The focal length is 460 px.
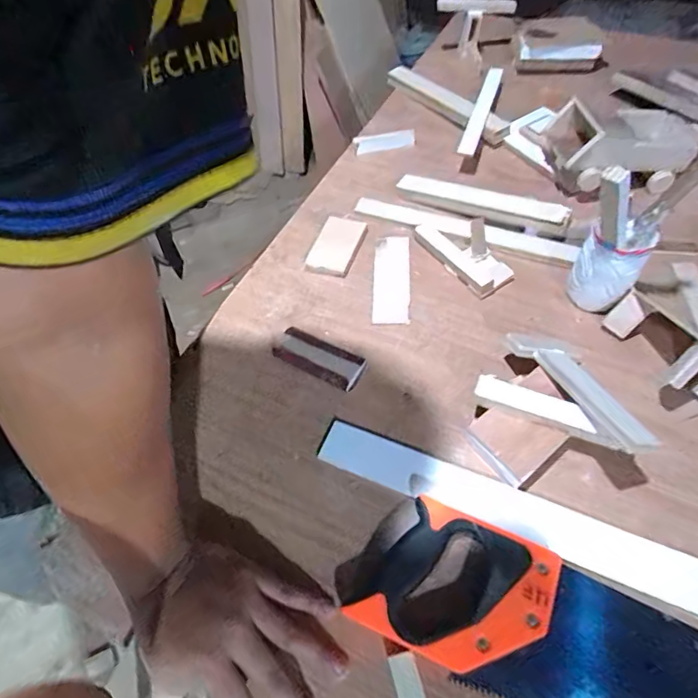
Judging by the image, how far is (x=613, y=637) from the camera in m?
0.348

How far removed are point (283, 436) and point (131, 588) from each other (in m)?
0.181

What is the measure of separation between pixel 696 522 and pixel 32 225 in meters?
0.513

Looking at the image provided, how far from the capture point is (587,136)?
55.7cm

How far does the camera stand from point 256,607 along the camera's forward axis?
35.1cm

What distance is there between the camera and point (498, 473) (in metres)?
0.426

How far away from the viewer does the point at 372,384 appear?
48.7cm

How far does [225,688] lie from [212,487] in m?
0.163

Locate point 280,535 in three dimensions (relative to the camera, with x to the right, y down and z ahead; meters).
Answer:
(-0.061, 0.167, 0.413)

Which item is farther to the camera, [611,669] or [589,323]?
[589,323]

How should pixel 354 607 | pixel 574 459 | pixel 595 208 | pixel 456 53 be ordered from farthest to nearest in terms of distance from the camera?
pixel 456 53
pixel 595 208
pixel 574 459
pixel 354 607

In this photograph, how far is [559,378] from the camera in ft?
1.408

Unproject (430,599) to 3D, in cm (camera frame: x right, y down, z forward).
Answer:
(6.6, 20.4, 37.6)

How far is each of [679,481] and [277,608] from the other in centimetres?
36.8

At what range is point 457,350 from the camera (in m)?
0.516

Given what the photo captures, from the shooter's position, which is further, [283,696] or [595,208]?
[595,208]

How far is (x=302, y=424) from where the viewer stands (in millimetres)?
470

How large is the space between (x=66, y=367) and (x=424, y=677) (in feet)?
1.079

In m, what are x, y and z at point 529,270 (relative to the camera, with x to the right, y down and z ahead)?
(0.218, -0.095, 0.556)

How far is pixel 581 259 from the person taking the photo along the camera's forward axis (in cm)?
49.1

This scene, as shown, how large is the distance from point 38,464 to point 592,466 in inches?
17.24

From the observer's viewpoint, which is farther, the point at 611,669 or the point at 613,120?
the point at 613,120

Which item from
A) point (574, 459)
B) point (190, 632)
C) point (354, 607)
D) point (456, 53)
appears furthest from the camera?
point (456, 53)
